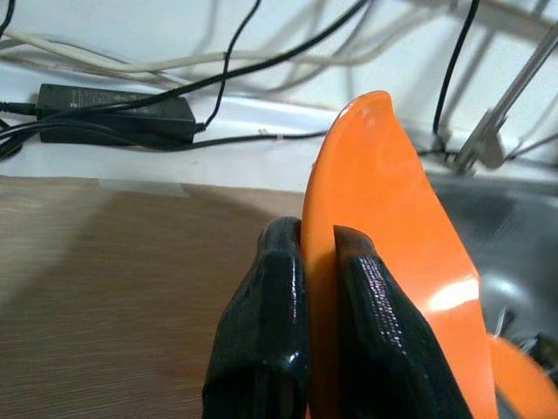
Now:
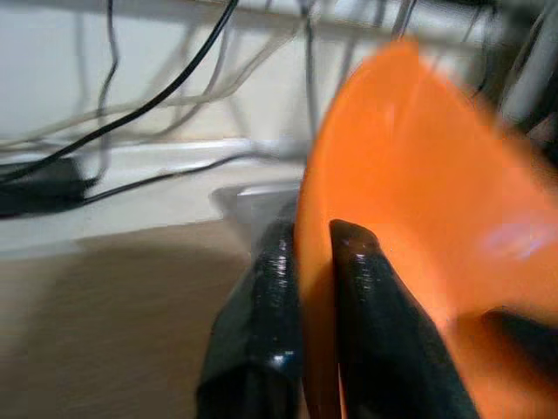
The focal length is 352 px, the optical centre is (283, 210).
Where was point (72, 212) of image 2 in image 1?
[177, 154]
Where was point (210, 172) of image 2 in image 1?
[311, 142]
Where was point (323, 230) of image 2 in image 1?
moved
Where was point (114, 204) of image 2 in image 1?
[216, 155]
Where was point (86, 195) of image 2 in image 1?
[194, 139]
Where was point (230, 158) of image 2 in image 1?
hidden
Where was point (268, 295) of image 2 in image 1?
on the gripper
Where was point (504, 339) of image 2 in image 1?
out of view
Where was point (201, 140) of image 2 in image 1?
[308, 106]
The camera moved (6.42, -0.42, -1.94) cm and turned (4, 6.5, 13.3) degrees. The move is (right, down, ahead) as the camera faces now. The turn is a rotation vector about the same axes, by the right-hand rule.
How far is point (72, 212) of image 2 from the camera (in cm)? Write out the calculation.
Same point in image 1: (177, 154)
Lens distortion: small
With the camera's turn undone = (177, 154) rotated by (-4, -6.5, -13.3) degrees = (125, 208)
Shift in x = 125 - 72 = 53 px
Pixels from centre = 125 - 283 = -158 px
Depth = (focal length · move right - pixels from centre · move ahead) / shift = (352 · 6.42 - (-158) · (-1.94)) / 53 = (2259.84 - 306.52) / 53 = 1953.32 / 53 = 36.9 cm
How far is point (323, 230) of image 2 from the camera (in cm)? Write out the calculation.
Same point in image 1: it moved, so can't triangulate
Depth by eye ≈ 7.6 cm
